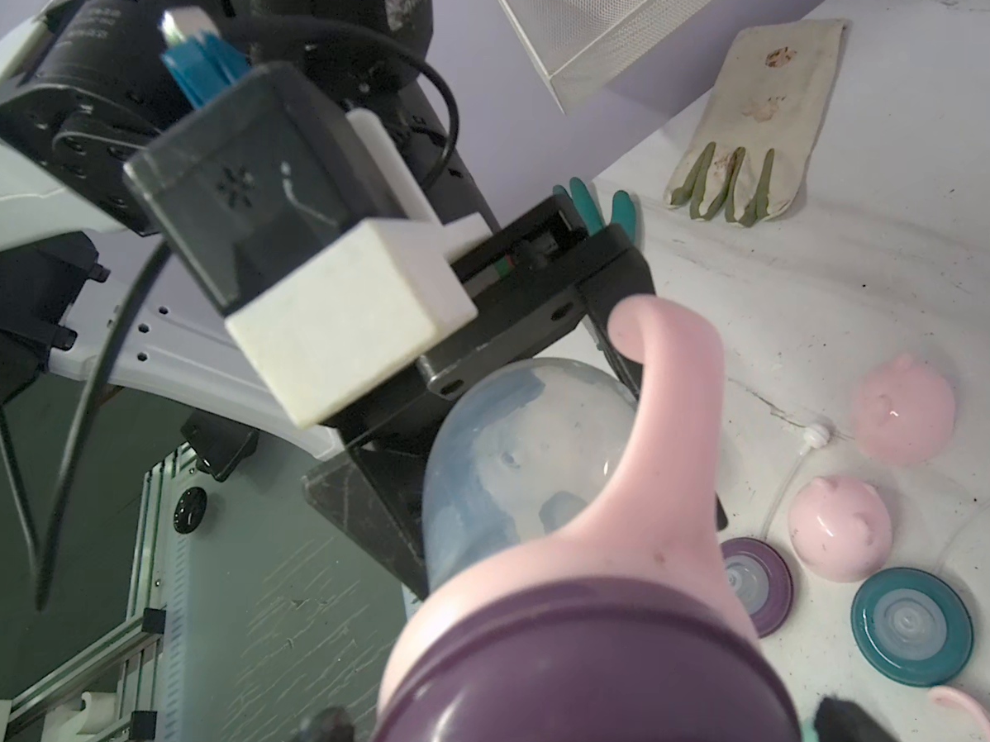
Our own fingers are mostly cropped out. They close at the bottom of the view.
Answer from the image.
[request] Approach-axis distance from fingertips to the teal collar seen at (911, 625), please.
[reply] 0.195 m
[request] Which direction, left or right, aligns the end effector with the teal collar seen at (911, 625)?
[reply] right
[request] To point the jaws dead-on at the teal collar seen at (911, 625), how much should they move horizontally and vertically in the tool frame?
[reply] right: 0.204 m, down: 0.173 m
